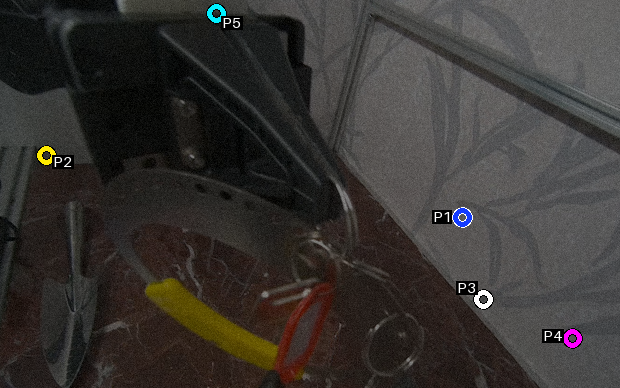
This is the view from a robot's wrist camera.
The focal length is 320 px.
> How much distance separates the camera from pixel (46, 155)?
0.729 m.
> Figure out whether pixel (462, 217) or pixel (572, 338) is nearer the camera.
Pixel (572, 338).
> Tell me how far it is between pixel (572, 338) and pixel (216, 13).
0.659 m.
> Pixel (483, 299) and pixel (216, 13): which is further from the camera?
Pixel (483, 299).
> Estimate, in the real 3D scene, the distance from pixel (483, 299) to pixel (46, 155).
0.970 m.
